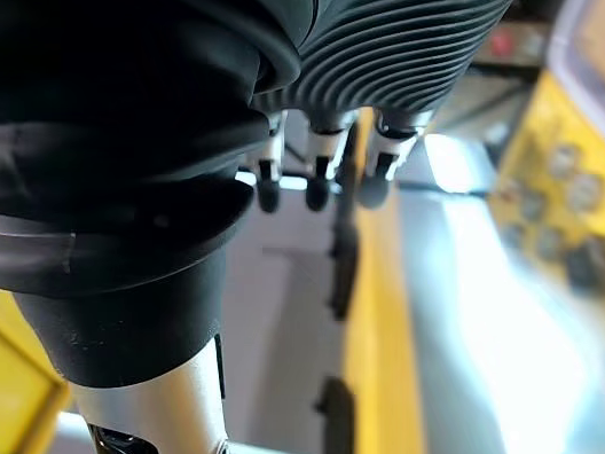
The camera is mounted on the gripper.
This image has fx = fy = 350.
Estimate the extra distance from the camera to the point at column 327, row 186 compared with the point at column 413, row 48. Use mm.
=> 82 millimetres
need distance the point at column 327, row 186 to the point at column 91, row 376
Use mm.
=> 126 millimetres
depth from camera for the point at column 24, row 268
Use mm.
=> 51 millimetres
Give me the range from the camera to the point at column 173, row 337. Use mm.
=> 72 millimetres
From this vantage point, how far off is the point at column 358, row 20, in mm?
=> 77 millimetres
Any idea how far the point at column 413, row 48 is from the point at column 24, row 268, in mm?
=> 94 millimetres
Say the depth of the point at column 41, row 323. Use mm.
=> 61 millimetres
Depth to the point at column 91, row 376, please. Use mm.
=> 70 millimetres
